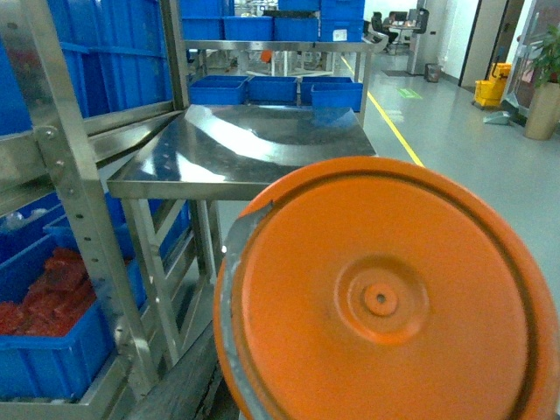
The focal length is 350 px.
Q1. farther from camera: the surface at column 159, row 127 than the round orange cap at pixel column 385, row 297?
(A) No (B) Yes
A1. B

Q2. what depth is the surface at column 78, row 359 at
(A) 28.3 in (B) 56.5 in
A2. A

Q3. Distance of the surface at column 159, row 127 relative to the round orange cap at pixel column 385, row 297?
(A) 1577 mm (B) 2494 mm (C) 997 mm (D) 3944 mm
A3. C

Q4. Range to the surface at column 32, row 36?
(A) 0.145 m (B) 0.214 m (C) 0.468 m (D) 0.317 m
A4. C

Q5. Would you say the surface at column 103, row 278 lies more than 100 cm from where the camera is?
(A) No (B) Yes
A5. A

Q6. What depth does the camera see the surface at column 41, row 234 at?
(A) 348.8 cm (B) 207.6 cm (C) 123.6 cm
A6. C

